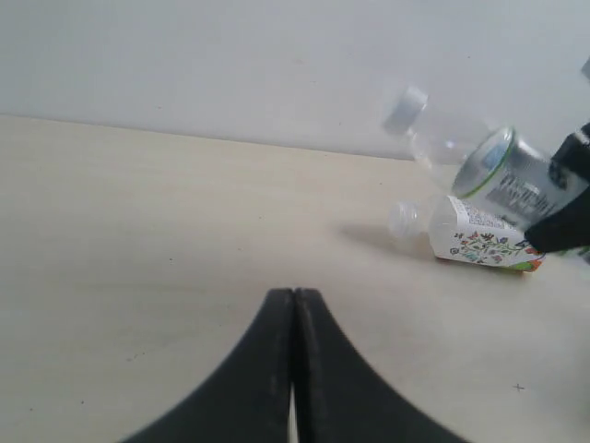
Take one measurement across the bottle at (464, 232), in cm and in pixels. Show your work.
Real size ≈ 17.0 cm
Endpoints: (392, 210), (544, 258)
Size in pixels = √((544 - 392)² + (258 - 210)²) = 159 px
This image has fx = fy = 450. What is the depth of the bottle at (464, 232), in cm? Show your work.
Depth = focal length · real size / size in pixels = 450 · 17.0 / 159 = 48.1 cm
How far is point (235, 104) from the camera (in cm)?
61.0
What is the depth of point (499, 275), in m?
0.517
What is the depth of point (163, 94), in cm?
58.6
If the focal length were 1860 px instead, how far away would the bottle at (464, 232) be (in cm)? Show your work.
Depth = focal length · real size / size in pixels = 1860 · 17.0 / 159 = 198.9 cm
